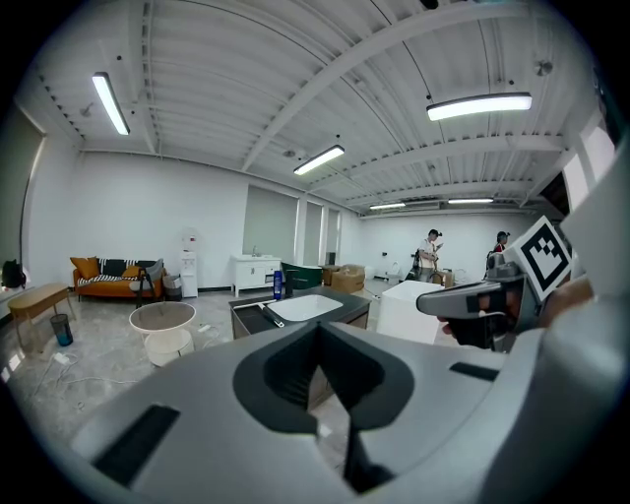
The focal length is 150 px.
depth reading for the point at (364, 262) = 603 centimetres.
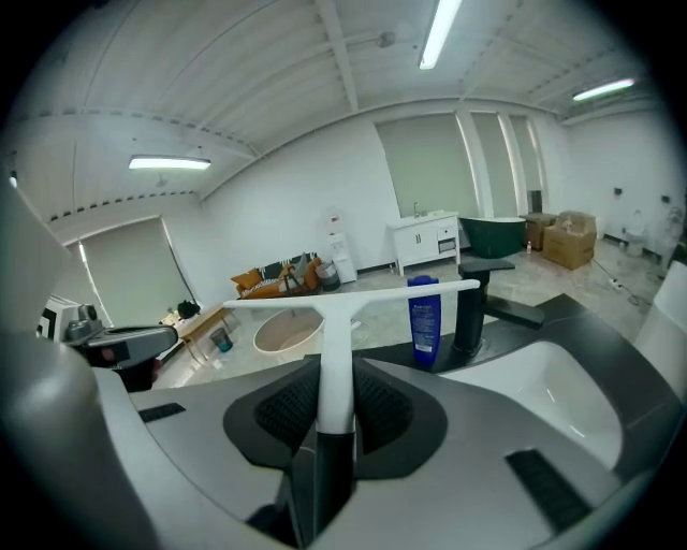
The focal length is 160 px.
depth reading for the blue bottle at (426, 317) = 25 centimetres.
